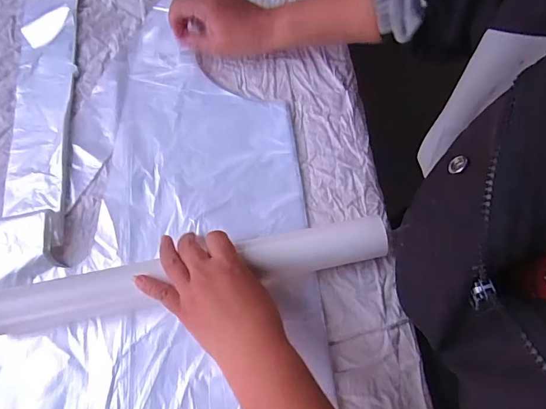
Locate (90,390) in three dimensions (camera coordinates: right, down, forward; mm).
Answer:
(-157, 160, 359)

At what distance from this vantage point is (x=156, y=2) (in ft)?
1.72

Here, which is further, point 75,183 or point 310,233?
point 75,183

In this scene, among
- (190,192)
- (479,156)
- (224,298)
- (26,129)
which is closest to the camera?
(479,156)

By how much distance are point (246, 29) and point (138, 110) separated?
150 millimetres

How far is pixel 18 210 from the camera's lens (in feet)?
1.39

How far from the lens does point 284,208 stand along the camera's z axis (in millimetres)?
409

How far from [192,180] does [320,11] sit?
0.22 metres

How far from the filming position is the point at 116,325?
1.246 ft

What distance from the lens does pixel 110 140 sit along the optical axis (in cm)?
45.6

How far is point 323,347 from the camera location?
361 mm

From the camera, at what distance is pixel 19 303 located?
0.36m

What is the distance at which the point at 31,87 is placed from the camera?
48.3cm

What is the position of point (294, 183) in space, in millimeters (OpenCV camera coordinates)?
(23, -22, 420)

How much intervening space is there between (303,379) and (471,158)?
0.18 metres

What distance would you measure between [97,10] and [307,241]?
41.1 cm

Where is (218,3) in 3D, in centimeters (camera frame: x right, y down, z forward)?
(-5.6, -20.9, 41.9)

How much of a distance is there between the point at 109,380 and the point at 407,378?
0.26 meters

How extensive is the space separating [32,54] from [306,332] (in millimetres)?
456

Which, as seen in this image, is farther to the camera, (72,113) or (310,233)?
(72,113)

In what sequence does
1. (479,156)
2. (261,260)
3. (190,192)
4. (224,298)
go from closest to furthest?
(479,156) < (224,298) < (261,260) < (190,192)

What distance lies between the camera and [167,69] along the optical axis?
47.5 centimetres
